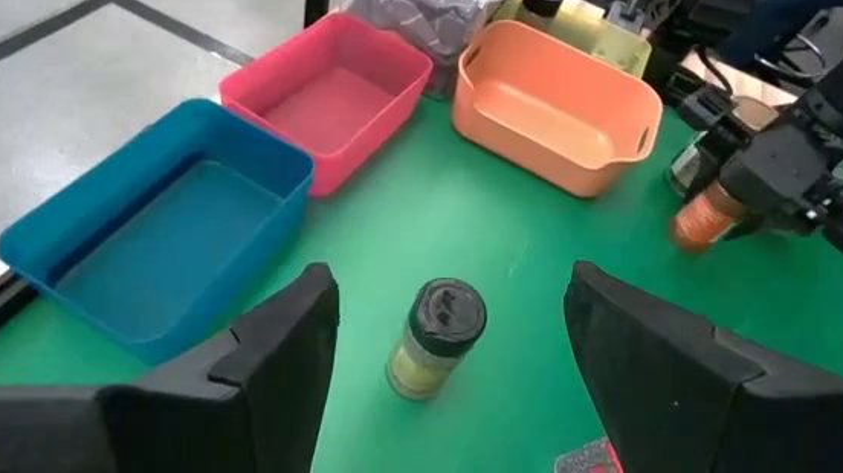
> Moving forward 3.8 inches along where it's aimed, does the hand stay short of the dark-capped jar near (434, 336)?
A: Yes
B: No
A
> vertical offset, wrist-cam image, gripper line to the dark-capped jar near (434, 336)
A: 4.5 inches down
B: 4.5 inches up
A
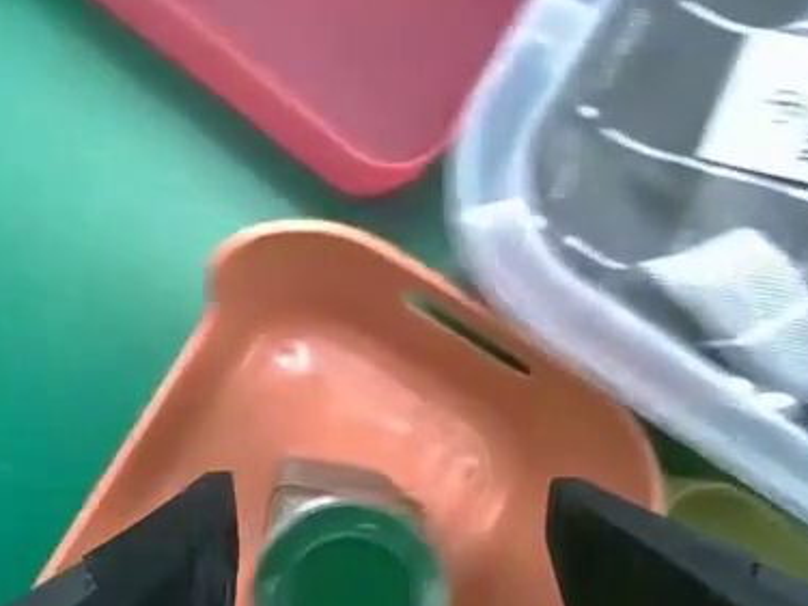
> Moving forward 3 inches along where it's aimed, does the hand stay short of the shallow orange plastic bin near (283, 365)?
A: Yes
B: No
A
